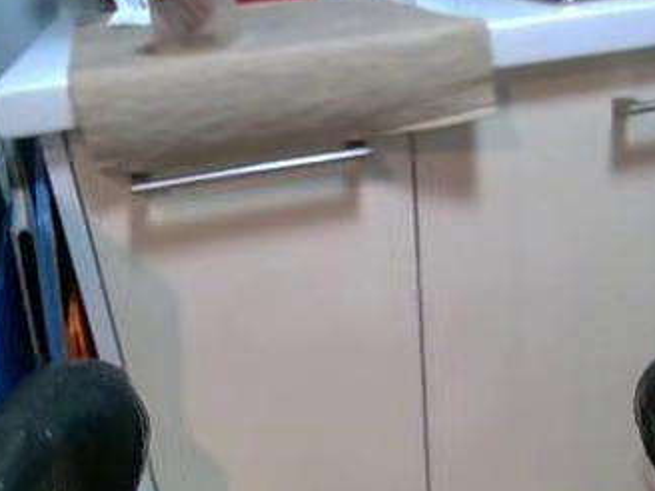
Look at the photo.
d(the counter seen at (564, 22), the brown cloth seen at (282, 72)):
247 mm.
distance camera to the brown cloth seen at (282, 72):
652 mm.
the spot at (484, 248) ↔ the spot at (102, 406) distance:
700 mm.
